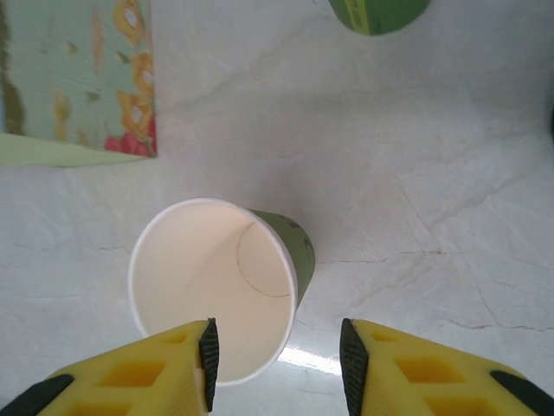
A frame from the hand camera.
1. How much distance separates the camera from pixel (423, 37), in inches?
Roughly 8.9 in
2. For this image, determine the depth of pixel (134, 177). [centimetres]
Roughly 30.2 cm
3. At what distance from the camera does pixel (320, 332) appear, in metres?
Roughly 0.253 m
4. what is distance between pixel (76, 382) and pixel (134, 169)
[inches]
Roughly 10.4 in
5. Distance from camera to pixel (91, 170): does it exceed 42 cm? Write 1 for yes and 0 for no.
0
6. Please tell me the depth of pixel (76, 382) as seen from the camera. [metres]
Roughly 0.061 m
